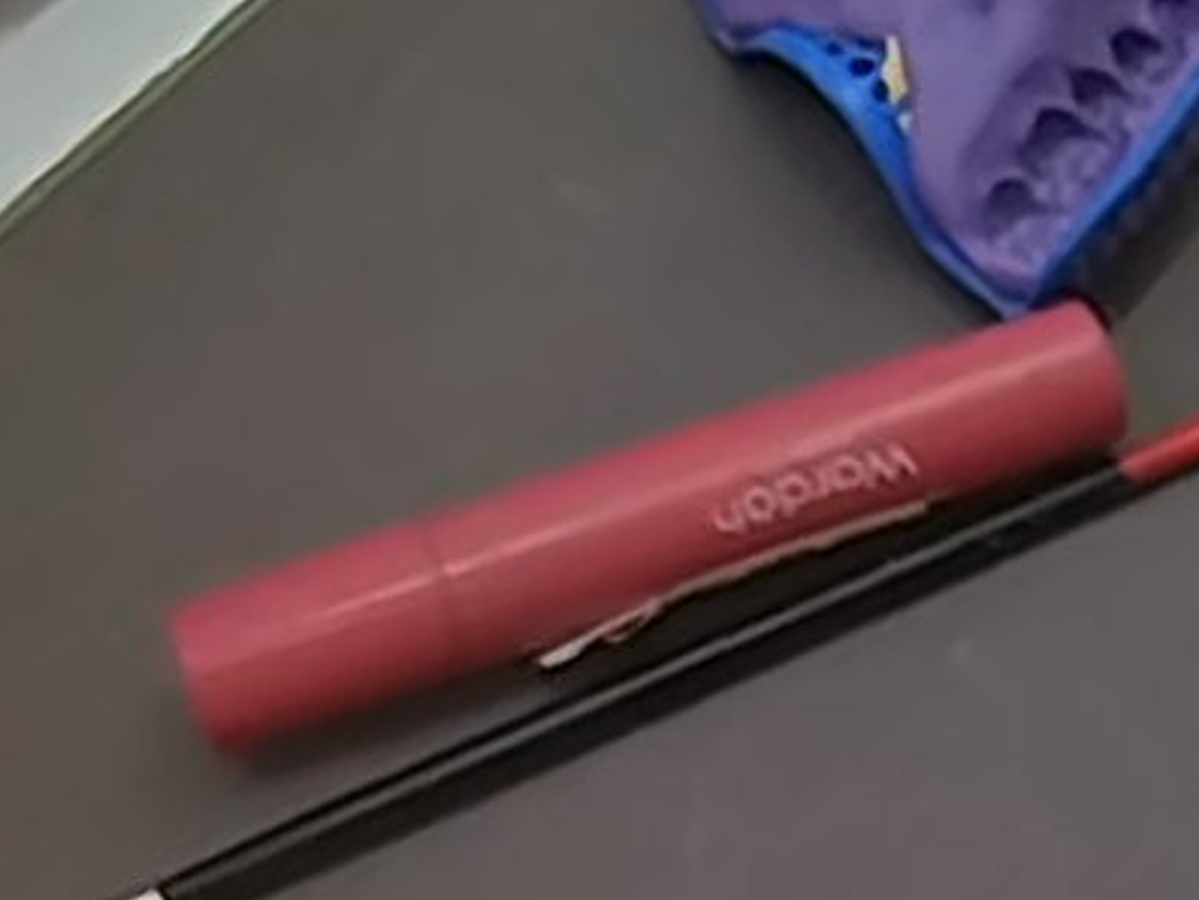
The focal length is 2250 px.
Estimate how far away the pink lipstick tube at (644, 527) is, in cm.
24.8
